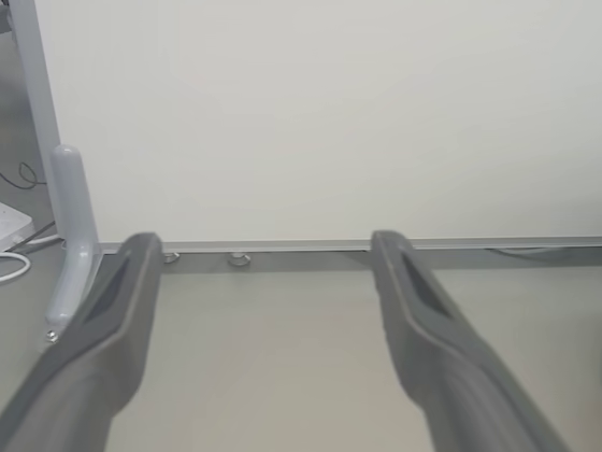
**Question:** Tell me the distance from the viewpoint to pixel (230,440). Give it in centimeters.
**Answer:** 62.5 cm

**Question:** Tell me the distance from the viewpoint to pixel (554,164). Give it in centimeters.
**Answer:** 78.7 cm

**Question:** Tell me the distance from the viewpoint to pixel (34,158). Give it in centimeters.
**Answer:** 116.9 cm

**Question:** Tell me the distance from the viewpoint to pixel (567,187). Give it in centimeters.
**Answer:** 81.7 cm

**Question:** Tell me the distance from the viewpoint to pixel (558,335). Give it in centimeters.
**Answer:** 80.1 cm

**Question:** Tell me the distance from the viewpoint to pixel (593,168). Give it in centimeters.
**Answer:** 80.1 cm

